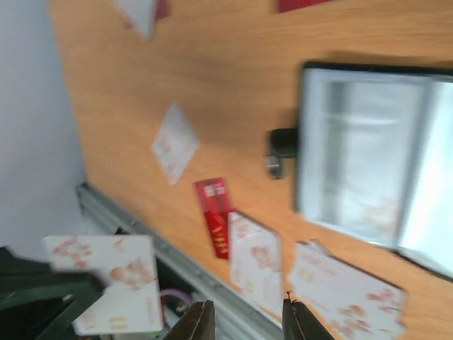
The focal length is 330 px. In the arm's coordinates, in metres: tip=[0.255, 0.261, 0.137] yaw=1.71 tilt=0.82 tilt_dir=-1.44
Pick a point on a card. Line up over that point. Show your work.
Card: pixel (119, 260)
Going straight down, the gripper lands at: (420, 198)
Gap right in the picture ≈ -0.107 m
Gap up in the picture ≈ -0.036 m
Picture right, in the arm's axes = (cos(yaw), sin(yaw)) = (cos(1.71), sin(1.71)) = (-0.139, 0.990)
Picture up, in the arm's axes = (-sin(yaw), cos(yaw)) = (-0.990, -0.139)
Move = gap right × picture right + gap up × picture up = -0.107 × (-0.139, 0.990) + (-0.036) × (-0.990, -0.139) = (0.051, -0.101) m
Goal = tip + move = (0.255, 0.261) + (0.051, -0.101) = (0.306, 0.160) m
Length of the move = √(0.051² + (-0.101)²) = 0.113 m
Lined up before the move (within 0.02 m)? 0.113 ≥ 0.02, so no
